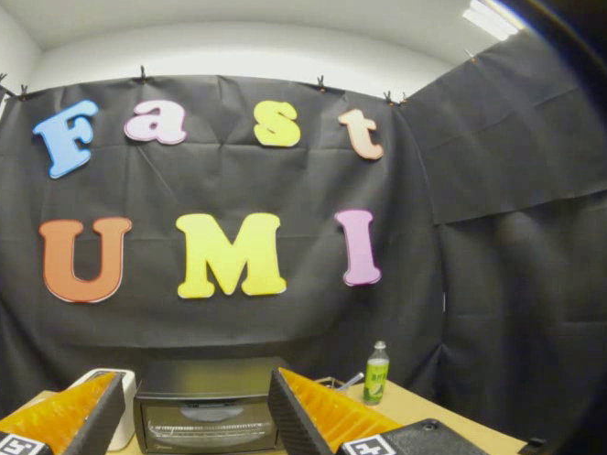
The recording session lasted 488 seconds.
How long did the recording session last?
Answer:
The recording session lasted 488 seconds.
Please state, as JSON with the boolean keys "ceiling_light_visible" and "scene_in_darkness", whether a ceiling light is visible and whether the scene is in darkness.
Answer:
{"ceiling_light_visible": true, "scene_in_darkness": false}
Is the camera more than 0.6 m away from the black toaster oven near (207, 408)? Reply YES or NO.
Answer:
NO
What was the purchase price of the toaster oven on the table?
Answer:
The price of the toaster oven cannot be determined from the photograph.
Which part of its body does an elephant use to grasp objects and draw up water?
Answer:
An elephant uses its trunk to grasp objects and draw up water.
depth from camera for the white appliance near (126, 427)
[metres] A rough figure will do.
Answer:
From the lens, the white appliance near (126, 427) is about 0.36 m away.
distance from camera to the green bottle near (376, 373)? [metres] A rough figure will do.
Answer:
The distance from the camera to the green bottle near (376, 373) comes out to 0.67 m.
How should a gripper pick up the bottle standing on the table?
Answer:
The gripper should close gently around the body of the bottle and keep it upright while lifting.
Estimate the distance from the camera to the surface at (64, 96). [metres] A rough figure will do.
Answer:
Seen from the camera, the surface at (64, 96) lies at a depth of 0.78 m.
